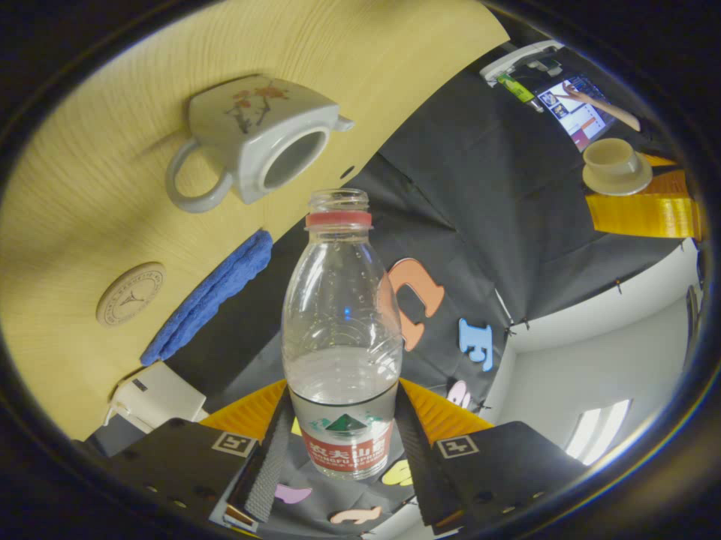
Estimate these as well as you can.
Of the open teapot near (257, 139) and the spot at pixel (276, 156), the one in front from the camera's view is the open teapot near (257, 139).
Measured from the camera, the bottle near (342, 330) is 0.097 meters away.
The distance from the camera to the spot at pixel (360, 397) minus the distance to the spot at pixel (216, 434) comes out to 0.038 meters.
Comparing the spot at pixel (203, 364) and the spot at pixel (339, 209), the more distant object is the spot at pixel (203, 364).
